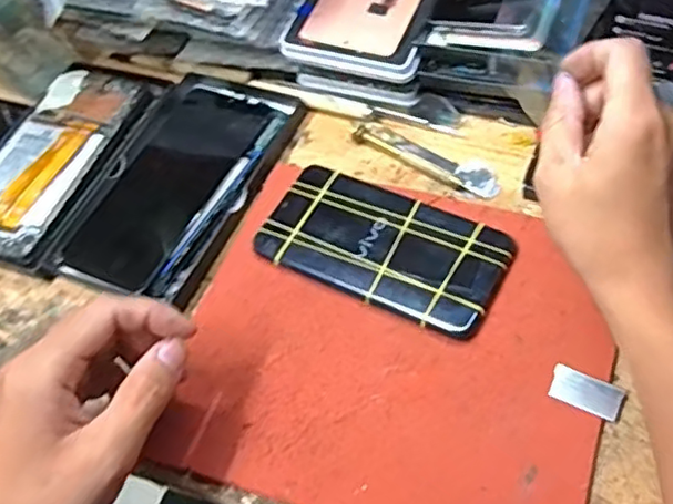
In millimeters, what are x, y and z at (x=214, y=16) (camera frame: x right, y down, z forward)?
(-81, -163, 487)

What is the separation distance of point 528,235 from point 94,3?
359 millimetres

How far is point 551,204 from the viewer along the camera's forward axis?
325 mm

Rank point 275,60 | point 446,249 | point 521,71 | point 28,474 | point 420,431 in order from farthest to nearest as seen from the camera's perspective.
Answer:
1. point 275,60
2. point 521,71
3. point 446,249
4. point 420,431
5. point 28,474

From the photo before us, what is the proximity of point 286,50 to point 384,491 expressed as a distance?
303 mm

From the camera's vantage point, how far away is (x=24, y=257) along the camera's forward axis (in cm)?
50.5

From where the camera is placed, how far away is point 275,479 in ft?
1.293

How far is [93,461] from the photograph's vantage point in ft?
1.144

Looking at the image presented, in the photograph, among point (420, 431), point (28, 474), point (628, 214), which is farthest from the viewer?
point (420, 431)

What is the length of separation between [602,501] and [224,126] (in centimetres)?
43.9

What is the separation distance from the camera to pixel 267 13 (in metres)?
0.493

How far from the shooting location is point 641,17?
429 mm

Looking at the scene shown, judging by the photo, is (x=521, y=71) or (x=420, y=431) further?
(x=521, y=71)

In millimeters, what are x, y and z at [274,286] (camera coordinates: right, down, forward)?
(-36, 21, 453)

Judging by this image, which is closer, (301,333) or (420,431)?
(420,431)

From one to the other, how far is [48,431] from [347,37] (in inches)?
11.75

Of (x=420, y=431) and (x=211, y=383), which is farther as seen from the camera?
(x=211, y=383)

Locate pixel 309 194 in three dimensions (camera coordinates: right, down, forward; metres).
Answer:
(-0.015, -0.040, 0.473)

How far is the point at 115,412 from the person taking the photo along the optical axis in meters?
0.359

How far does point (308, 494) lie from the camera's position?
1.264 ft

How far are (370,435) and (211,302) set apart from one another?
5.43 inches

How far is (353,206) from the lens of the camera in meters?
0.459

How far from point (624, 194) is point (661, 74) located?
0.648ft
